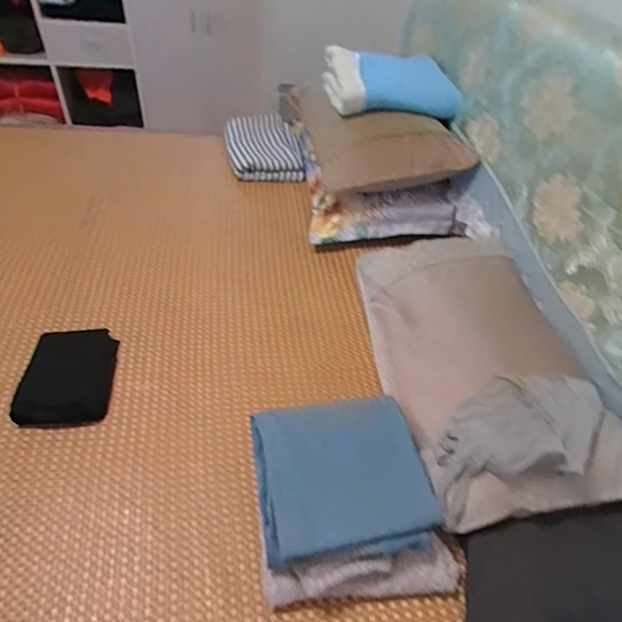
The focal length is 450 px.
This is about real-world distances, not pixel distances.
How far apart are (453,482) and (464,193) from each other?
2.880 feet

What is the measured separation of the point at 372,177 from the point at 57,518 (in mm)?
1091

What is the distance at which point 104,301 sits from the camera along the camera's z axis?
44.92 inches

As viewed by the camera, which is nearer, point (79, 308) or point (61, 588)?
point (61, 588)

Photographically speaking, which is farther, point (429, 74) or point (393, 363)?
point (429, 74)

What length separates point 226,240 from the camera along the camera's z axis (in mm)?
1382

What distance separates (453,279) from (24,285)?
3.594 feet

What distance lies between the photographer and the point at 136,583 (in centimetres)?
69.7

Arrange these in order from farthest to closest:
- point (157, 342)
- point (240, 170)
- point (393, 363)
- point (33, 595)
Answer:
point (240, 170) > point (157, 342) > point (393, 363) > point (33, 595)

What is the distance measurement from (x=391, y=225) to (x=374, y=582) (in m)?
0.94

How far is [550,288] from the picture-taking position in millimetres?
998

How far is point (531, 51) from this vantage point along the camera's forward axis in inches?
41.04

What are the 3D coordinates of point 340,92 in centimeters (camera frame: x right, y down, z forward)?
(8.9, -66.7, 136.1)

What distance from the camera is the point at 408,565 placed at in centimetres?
68.7

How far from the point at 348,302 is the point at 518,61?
71.3 cm

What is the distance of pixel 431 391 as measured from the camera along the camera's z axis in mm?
894

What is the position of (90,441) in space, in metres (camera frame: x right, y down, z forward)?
(-0.426, 0.252, 0.858)

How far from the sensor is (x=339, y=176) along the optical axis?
1286 millimetres

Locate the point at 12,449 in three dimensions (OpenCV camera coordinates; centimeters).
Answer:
(-55.8, 25.9, 83.0)

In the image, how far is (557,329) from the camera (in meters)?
0.96

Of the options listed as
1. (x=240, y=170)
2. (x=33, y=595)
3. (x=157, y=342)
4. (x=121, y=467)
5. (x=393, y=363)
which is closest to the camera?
(x=33, y=595)

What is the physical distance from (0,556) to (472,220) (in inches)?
51.09

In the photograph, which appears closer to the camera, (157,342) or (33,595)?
(33,595)
